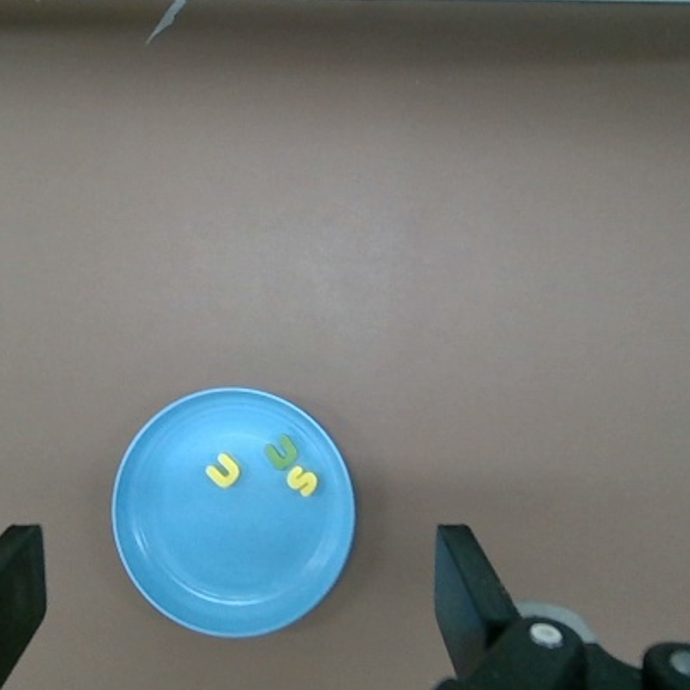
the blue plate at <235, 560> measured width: 0.197 metres
